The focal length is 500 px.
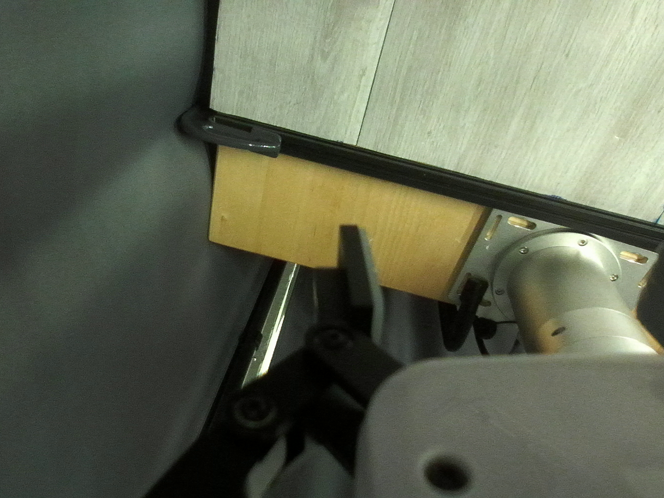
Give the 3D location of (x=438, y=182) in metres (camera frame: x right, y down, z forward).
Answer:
(0.107, -0.067, 0.506)

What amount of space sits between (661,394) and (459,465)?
0.035 meters

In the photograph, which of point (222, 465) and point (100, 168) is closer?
point (222, 465)

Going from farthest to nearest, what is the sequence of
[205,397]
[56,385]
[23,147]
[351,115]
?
1. [205,397]
2. [351,115]
3. [56,385]
4. [23,147]

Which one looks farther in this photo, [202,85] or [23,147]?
[202,85]

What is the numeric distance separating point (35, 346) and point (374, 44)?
370 millimetres

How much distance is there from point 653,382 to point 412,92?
431 mm

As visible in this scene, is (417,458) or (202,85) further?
(202,85)

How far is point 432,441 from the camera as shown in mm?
71

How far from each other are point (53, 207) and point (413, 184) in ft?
1.087

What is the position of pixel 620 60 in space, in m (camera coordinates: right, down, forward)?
(0.249, -0.163, 0.444)

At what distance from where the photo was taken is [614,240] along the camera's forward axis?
52.6 cm

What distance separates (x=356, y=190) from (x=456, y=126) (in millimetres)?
119

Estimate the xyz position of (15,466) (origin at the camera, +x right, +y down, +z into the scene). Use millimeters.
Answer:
(-199, 137, 302)

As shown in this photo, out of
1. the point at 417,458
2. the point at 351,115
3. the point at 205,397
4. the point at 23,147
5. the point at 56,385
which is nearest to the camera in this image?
the point at 417,458

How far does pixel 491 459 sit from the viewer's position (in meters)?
0.068

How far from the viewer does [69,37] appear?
1.005 feet

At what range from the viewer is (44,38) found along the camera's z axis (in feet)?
0.936

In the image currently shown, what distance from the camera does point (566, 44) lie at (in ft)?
1.448

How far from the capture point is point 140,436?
1.498 feet

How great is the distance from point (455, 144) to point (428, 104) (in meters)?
0.048

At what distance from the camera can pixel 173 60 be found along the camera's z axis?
0.437 m

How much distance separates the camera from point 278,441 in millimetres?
96
